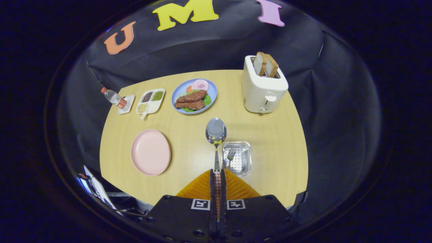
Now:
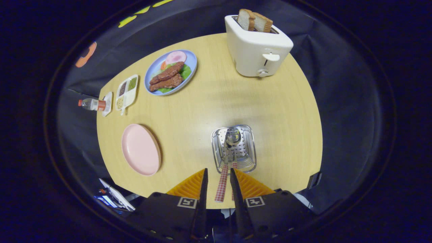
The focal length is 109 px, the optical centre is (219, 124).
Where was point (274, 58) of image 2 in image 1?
[272, 99]
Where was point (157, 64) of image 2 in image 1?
[184, 86]
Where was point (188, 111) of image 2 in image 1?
[203, 130]
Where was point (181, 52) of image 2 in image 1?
[205, 81]
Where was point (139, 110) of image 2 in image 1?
[159, 120]
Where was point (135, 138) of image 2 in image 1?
[149, 141]
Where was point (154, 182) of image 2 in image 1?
[150, 182]
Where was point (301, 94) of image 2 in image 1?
[293, 127]
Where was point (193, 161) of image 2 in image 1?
[197, 170]
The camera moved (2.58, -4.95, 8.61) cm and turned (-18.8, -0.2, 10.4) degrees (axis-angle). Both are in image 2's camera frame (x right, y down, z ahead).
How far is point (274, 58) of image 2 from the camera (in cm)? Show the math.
In image 1: (272, 99)
Lens distortion: too large to triangulate
Depth by eye ≈ 15.3 cm
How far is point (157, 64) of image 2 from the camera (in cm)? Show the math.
In image 1: (184, 86)
Lens distortion: too large to triangulate
Depth by eye ≈ 30.3 cm
